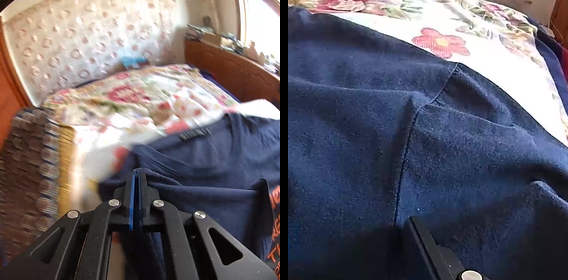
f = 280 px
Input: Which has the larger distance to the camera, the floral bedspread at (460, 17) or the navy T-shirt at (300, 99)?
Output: the floral bedspread
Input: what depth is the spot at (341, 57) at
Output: 0.178 m
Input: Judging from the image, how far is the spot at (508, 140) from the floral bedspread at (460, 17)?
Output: 0.940 m
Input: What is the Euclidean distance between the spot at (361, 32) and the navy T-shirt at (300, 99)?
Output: 0.082 m
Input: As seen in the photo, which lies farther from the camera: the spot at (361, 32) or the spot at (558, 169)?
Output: the spot at (361, 32)
